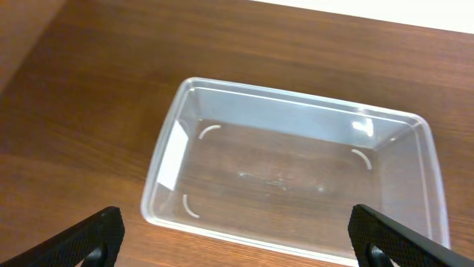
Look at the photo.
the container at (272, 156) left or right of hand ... Right
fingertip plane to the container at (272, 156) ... 10in
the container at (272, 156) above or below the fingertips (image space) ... Above
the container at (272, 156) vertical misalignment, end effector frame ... Down by 5in
